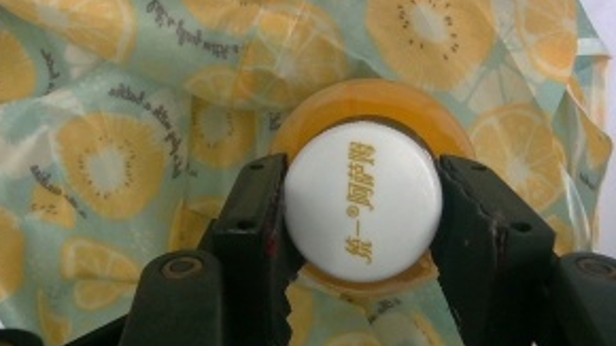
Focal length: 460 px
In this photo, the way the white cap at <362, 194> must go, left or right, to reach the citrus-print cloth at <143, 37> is left.
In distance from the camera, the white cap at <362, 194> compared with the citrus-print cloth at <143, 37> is closer.
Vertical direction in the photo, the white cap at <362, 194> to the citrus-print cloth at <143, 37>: up.
